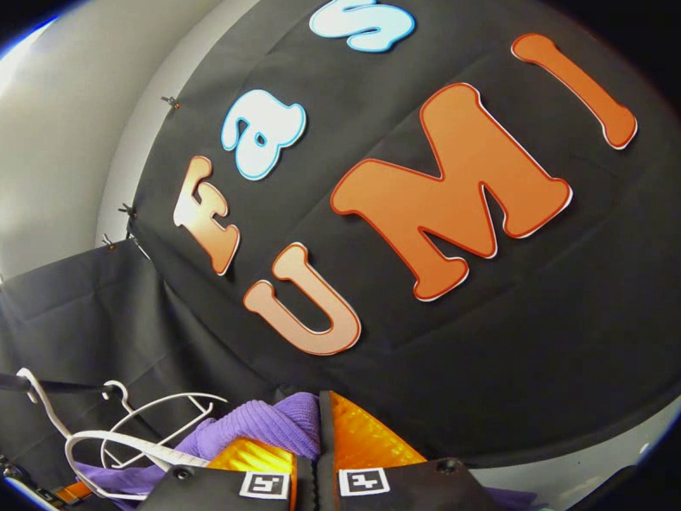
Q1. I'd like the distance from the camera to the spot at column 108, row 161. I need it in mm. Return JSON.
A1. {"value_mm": 1605}

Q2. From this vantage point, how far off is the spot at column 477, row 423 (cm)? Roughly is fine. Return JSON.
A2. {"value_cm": 61}

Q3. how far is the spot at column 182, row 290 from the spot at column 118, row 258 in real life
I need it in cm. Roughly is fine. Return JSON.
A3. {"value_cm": 44}

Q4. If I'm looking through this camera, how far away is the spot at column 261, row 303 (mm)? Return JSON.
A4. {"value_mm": 737}

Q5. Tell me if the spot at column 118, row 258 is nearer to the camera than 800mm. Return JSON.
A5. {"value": false}

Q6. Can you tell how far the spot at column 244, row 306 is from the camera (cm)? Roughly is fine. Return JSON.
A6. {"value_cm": 79}

